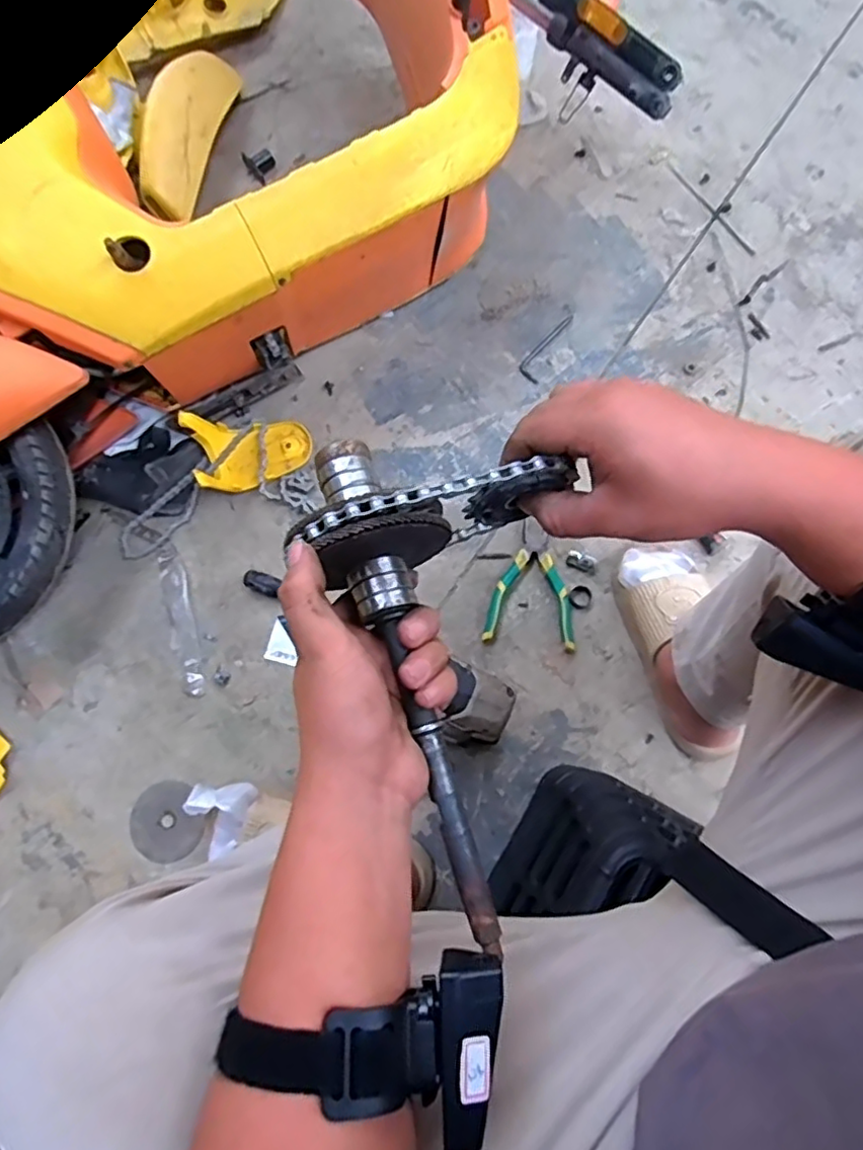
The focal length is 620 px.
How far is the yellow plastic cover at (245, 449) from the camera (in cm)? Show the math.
Opposite edges: (178, 426), (312, 439)
Real size ≈ 19.3 cm
Size in pixels = sqrt((312 - 178)^2 + (439 - 426)^2) = 135 px
Depth = focal length * real size / size in pixels = 620 * 19.3 / 135 = 88.6 cm
